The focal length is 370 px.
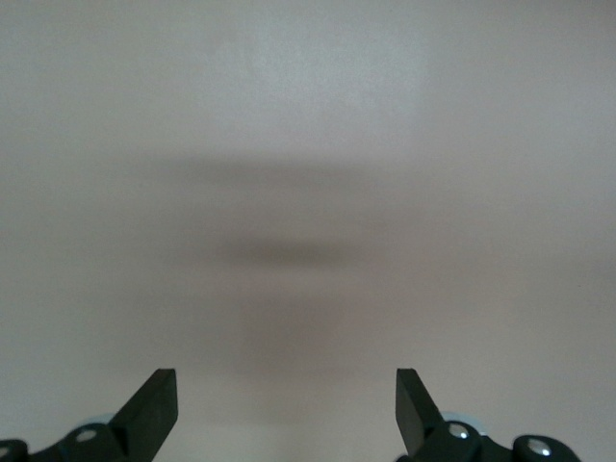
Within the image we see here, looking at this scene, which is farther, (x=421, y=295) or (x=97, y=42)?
(x=421, y=295)

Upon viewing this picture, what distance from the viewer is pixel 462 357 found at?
526 millimetres

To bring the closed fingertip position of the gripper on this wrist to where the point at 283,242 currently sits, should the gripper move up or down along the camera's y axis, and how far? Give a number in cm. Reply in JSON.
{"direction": "up", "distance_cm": 5.3}

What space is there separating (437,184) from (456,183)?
0.024 metres

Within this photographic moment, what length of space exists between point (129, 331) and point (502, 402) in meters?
0.591

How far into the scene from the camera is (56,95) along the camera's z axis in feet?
1.365

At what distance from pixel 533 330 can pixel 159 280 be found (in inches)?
20.34

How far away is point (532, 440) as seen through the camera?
0.097 metres

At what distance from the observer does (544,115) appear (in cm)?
43.5

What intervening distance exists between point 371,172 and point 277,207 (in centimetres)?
12.2

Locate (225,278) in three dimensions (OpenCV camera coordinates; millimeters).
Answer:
(-112, 57, 489)

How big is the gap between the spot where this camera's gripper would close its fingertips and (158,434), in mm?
55

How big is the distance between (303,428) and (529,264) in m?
0.396

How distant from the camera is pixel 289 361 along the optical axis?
0.524 m

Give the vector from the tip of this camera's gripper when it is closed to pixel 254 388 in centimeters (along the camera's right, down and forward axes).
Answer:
(-7.1, 15.7, 36.8)

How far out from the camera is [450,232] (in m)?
0.476

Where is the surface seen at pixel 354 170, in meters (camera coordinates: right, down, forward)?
(0.053, -0.078, 0.451)

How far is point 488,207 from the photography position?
0.467 meters

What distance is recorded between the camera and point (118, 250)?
18.65 inches

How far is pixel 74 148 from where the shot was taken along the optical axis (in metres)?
0.434

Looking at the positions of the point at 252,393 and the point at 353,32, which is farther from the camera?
the point at 252,393

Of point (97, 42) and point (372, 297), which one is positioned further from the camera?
point (372, 297)

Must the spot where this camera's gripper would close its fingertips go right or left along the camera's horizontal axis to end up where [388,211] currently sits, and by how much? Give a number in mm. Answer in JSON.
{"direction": "right", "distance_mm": 107}

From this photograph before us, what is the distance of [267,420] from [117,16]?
0.548 m

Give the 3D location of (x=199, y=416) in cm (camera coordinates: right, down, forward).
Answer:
(-16.2, 26.4, 54.0)
